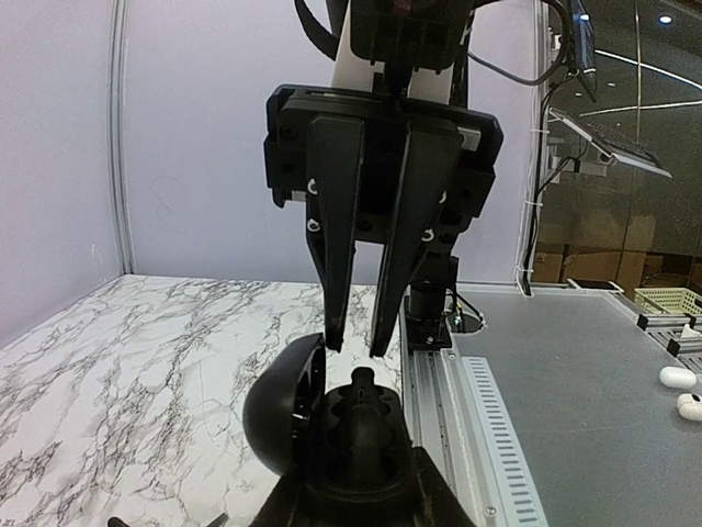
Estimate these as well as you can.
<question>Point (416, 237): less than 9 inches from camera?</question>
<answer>Yes</answer>
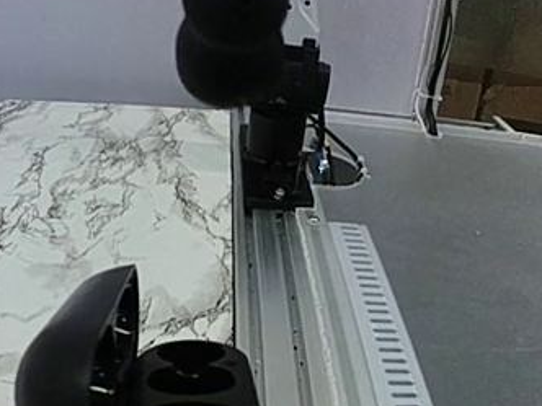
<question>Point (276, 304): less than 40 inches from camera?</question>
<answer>Yes</answer>
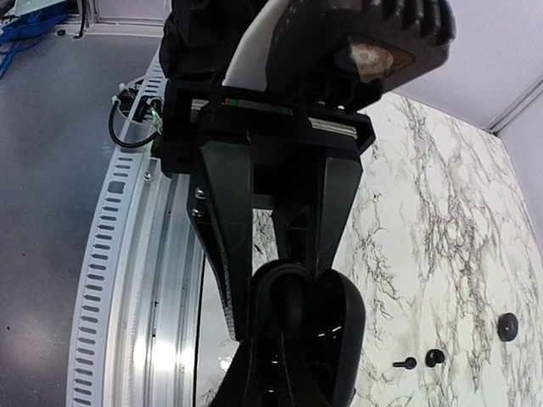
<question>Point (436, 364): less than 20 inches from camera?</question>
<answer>Yes</answer>
